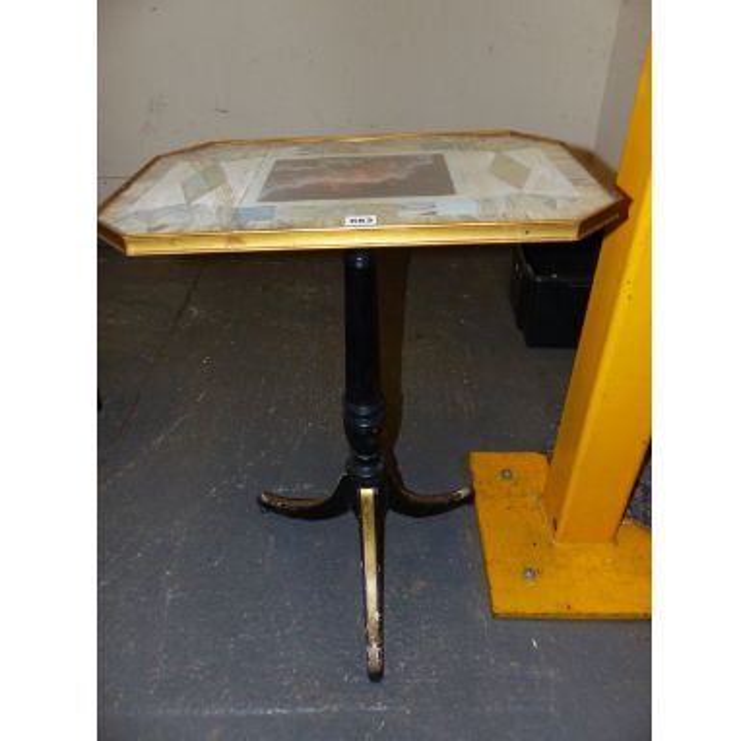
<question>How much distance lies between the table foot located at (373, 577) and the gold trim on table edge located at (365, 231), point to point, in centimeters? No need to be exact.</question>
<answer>54 cm.</answer>
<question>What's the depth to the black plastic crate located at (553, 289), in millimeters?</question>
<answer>1786 mm.</answer>
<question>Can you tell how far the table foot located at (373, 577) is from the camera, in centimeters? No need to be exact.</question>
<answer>120 cm.</answer>
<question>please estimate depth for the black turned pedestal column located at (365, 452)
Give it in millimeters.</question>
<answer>1245 mm.</answer>
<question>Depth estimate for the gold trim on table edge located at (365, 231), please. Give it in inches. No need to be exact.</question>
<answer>35 in.</answer>
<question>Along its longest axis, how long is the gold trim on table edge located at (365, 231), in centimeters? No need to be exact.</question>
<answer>56 cm.</answer>
